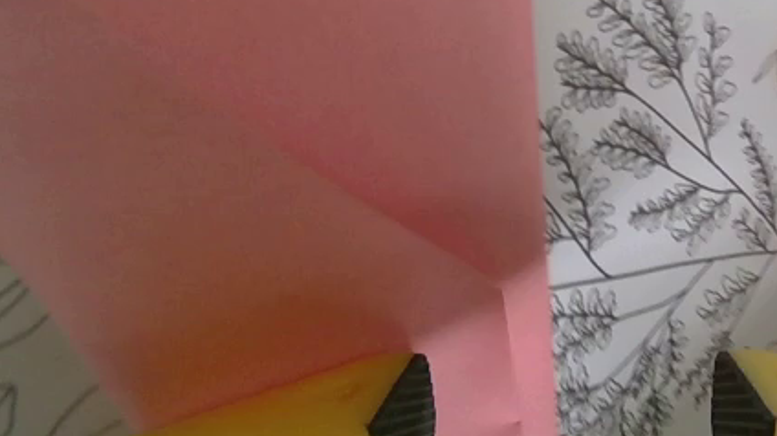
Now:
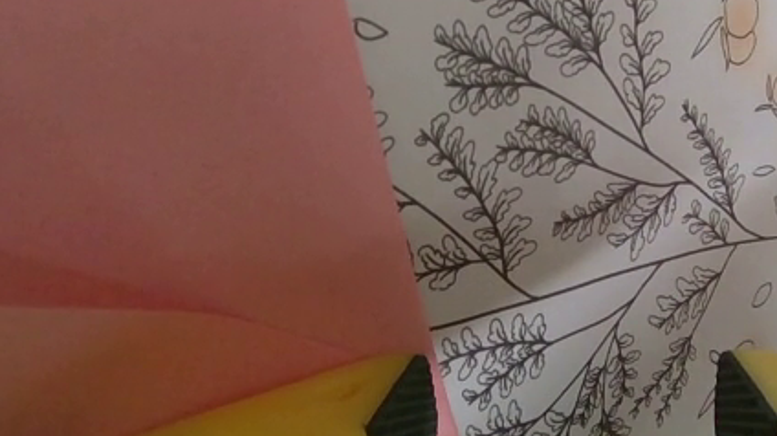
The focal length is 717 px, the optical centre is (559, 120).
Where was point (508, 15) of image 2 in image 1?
[614, 31]
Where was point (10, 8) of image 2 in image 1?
out of view
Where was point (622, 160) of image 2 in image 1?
[689, 165]
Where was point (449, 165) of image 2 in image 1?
[556, 152]
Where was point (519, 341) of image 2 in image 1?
[593, 313]
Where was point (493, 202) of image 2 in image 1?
[587, 188]
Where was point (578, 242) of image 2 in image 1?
[648, 233]
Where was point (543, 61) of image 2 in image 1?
[636, 72]
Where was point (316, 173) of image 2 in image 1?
[459, 145]
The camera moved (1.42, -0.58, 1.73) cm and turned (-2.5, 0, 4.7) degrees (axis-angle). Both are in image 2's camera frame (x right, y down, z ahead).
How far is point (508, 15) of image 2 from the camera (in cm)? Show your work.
Same point in image 1: (614, 31)
Lens distortion: small
Without the rotation = (614, 31) rotated by (2.5, 0, -4.7) degrees = (606, -5)
Disparity in x = 606 - 508 = 98 px
Pixels from centre = 606 - 559 = 47 px
Depth = (focal length * move right - pixels from centre * move ahead) / disparity = (717 * 1.42 - 47 * 1.73) / 98 = (1018.14 - 81.31) / 98 = 936.83 / 98 = 9.6 cm
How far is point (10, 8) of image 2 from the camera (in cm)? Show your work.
Same point in image 1: out of view, so can't triangulate
Depth by eye: about 6.2 cm
